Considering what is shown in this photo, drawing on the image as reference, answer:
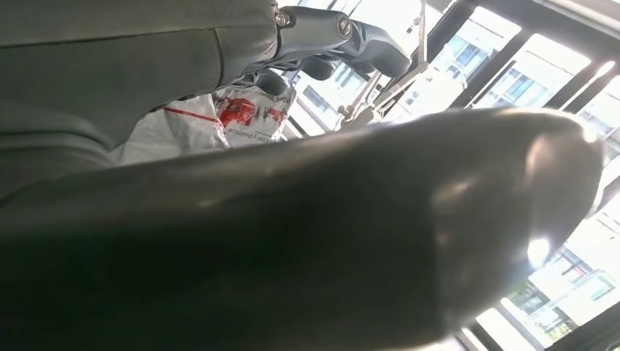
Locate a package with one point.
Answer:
[240,114]

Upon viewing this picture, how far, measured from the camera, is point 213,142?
0.351m

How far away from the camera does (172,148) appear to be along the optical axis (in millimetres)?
340
